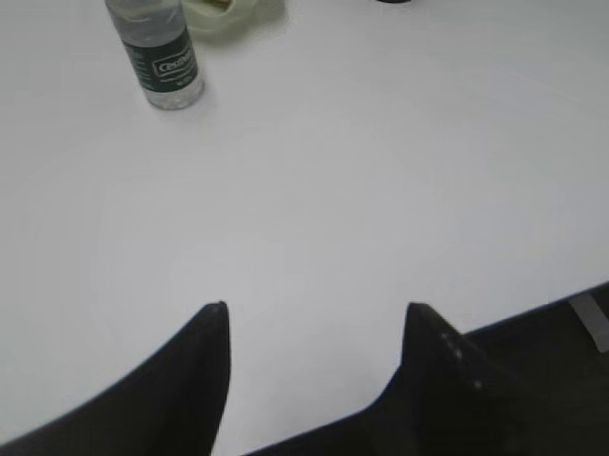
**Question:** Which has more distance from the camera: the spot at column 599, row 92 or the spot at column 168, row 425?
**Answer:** the spot at column 599, row 92

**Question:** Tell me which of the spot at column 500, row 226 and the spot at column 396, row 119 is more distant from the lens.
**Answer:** the spot at column 396, row 119

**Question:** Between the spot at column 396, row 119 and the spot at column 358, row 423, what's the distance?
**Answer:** 0.281 m

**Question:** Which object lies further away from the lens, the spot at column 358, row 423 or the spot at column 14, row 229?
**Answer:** the spot at column 14, row 229

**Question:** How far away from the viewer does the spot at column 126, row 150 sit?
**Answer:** 0.435 m

